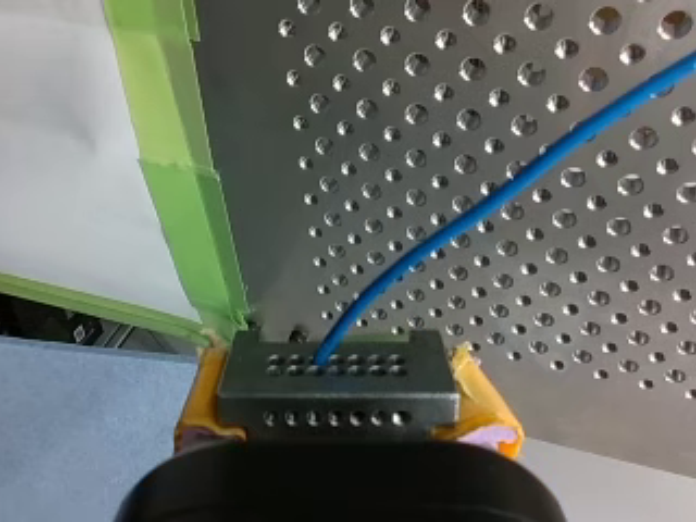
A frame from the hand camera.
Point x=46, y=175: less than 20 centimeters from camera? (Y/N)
N

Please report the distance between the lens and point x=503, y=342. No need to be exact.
33 centimeters from the camera.

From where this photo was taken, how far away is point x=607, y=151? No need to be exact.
It's roughly 24 centimeters from the lens.

